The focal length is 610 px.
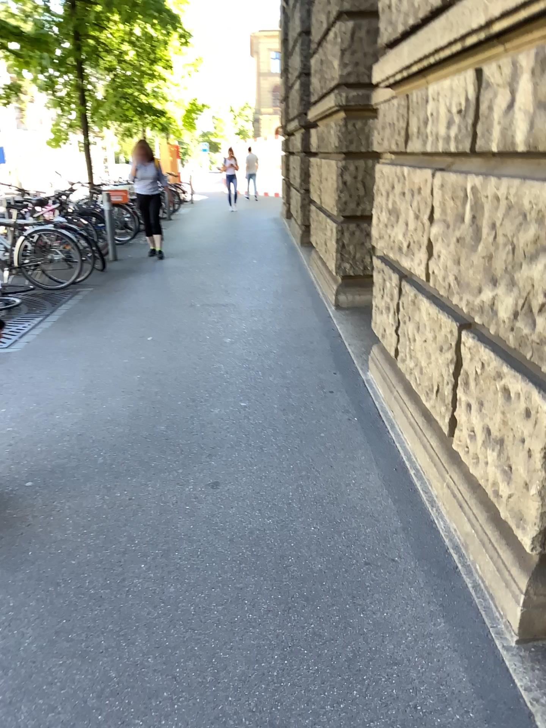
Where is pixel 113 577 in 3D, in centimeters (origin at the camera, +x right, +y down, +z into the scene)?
(-55, 74, 209)

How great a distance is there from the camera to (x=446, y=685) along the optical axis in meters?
1.60

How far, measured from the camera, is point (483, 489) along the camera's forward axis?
1909 mm

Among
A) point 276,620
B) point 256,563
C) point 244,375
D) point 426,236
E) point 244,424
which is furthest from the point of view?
point 244,375

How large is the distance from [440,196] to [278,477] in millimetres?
1343

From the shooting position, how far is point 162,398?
360 cm

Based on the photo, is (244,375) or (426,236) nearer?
(426,236)

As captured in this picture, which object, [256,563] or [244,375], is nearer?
[256,563]

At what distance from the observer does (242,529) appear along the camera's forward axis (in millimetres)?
2324

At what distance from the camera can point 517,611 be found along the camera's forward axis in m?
1.69

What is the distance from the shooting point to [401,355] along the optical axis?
9.82 ft

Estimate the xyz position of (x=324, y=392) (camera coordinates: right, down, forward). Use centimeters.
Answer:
(29, 18, 357)

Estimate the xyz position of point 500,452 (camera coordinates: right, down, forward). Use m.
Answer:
(0.66, 0.26, 1.75)

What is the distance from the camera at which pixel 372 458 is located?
2.79 m

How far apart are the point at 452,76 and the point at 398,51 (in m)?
0.73

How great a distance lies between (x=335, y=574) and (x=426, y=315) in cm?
108

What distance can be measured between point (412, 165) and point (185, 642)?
2055 mm

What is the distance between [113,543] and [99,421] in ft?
3.84

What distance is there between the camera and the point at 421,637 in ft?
5.80

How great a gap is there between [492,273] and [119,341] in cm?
348

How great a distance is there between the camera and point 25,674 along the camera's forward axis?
5.63ft

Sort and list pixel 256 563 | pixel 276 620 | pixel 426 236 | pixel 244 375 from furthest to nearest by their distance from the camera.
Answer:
pixel 244 375, pixel 426 236, pixel 256 563, pixel 276 620

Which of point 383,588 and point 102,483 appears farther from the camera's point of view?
point 102,483
